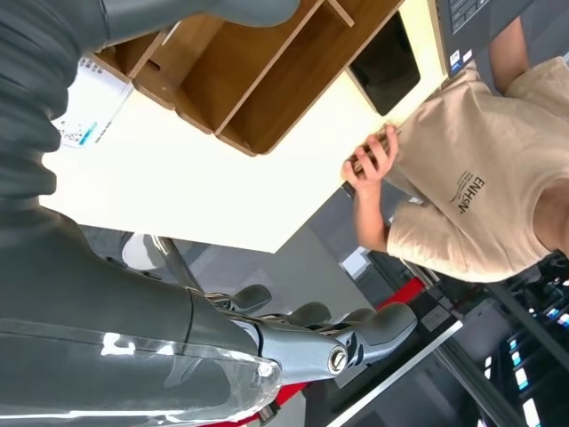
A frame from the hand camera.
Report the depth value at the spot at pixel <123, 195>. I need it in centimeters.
40.3
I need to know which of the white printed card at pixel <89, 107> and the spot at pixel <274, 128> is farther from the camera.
white printed card at pixel <89, 107>
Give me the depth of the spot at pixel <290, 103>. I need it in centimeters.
25.1
